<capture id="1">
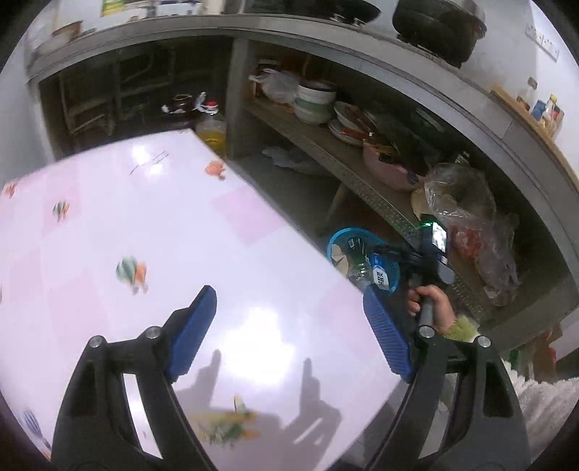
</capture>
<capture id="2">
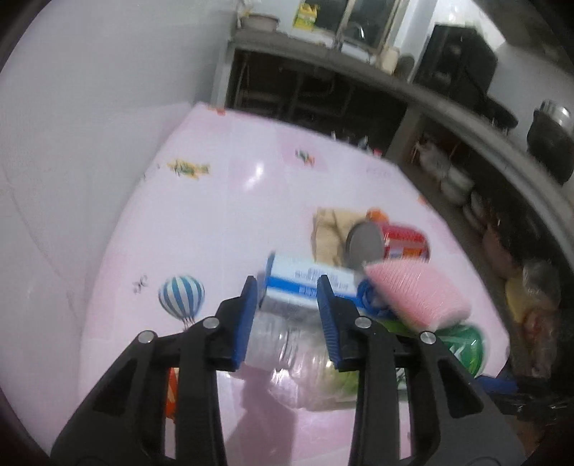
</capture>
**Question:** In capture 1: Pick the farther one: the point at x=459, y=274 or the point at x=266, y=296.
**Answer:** point at x=459, y=274

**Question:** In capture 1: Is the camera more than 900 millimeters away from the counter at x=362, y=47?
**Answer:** No.

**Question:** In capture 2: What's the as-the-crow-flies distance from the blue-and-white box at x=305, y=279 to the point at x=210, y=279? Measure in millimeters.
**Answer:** 87

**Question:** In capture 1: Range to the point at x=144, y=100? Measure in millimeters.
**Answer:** 939

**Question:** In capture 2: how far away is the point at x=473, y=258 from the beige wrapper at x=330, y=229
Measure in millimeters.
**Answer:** 756

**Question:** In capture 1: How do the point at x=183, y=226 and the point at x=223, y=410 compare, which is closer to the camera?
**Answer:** point at x=223, y=410

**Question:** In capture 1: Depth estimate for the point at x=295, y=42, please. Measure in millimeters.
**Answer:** 511

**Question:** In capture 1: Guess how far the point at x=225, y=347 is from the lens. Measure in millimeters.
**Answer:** 190

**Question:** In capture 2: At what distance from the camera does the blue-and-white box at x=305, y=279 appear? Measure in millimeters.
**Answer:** 180

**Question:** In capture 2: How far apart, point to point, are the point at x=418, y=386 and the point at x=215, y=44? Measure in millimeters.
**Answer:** 968

